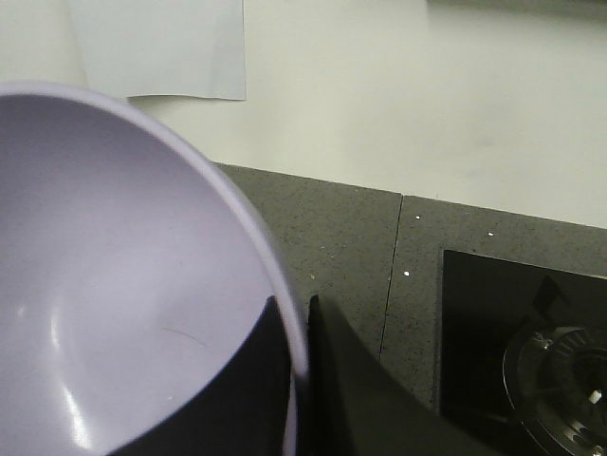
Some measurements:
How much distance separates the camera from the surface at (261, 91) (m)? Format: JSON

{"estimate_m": 0.633}

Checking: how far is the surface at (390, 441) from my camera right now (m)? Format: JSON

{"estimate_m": 0.062}

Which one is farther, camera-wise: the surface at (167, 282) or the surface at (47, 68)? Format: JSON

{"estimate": "surface at (47, 68)"}

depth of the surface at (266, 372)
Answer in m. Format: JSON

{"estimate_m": 0.081}

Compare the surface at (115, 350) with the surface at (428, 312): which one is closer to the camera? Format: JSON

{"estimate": "surface at (115, 350)"}

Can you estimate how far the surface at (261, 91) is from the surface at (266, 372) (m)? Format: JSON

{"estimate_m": 0.587}

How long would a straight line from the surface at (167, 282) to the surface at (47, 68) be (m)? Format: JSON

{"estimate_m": 0.686}

